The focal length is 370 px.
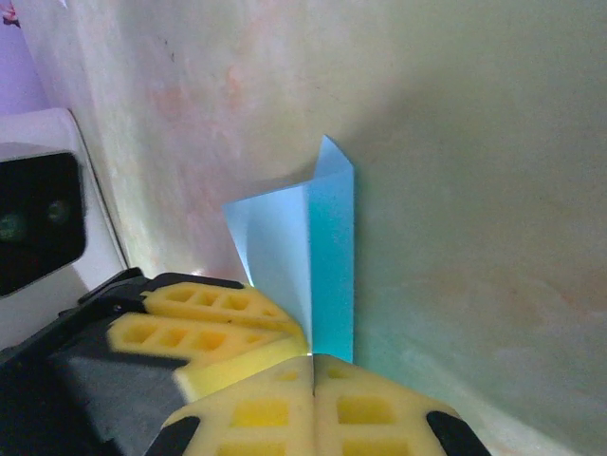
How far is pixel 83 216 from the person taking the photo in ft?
0.48

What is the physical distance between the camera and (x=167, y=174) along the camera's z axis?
214 mm

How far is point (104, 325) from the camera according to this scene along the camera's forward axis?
0.417 feet

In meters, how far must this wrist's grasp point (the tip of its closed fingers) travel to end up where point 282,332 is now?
0.03

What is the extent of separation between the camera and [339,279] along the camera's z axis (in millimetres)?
111

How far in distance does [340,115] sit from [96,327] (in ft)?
0.36

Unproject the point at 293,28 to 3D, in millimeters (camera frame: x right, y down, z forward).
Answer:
(-3, -52, 95)

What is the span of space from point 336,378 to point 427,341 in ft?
0.10

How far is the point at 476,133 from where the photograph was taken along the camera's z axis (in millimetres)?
67

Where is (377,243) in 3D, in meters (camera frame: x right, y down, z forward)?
(0.019, 0.004, 0.097)

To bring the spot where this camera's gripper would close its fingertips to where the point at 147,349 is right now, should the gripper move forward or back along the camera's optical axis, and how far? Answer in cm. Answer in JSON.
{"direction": "forward", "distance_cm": 2.1}

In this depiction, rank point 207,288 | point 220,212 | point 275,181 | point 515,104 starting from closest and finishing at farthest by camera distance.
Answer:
1. point 515,104
2. point 275,181
3. point 207,288
4. point 220,212

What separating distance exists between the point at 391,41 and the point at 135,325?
11.5cm

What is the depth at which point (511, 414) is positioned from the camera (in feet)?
0.27

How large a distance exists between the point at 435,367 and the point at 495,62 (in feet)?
0.24

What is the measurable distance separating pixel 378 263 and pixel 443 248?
0.071 ft

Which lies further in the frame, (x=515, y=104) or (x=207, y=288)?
(x=207, y=288)

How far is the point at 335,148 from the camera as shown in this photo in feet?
0.32

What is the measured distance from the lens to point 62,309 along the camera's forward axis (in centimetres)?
14.0

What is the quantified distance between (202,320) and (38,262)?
60mm

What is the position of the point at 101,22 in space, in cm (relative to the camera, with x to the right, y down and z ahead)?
(-12.3, -12.3, 21.8)

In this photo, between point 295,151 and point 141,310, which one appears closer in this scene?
point 295,151

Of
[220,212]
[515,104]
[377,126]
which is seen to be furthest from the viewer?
[220,212]

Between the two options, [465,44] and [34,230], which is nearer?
[465,44]

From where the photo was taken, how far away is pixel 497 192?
68mm

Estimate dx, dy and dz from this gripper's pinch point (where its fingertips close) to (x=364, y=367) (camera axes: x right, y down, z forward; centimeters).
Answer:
(1.8, 0.9, 2.8)

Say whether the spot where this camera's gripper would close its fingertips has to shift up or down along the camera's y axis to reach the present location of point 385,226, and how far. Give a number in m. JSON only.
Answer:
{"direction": "up", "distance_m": 0.037}
